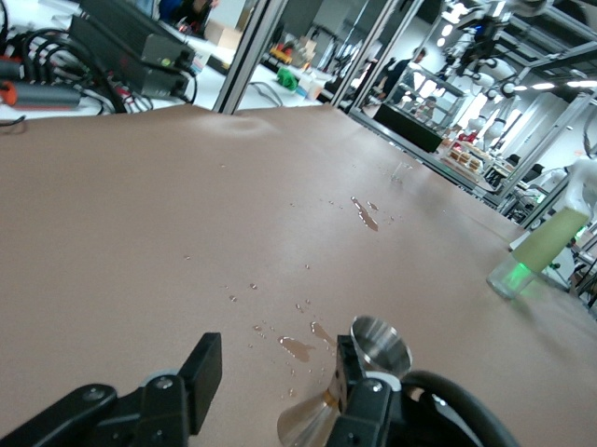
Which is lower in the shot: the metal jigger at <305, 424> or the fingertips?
the metal jigger at <305, 424>
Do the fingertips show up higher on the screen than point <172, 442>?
yes
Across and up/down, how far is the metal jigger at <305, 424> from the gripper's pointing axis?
1.3 cm right; 11.3 cm down
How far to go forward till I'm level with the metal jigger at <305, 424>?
12.6 cm
